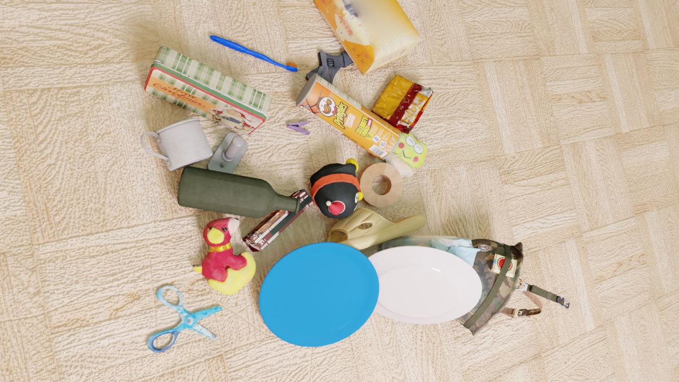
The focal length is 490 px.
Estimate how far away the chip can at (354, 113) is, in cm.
99.9
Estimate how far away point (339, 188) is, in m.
0.893
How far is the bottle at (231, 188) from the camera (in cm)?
85.6
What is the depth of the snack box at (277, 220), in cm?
91.4
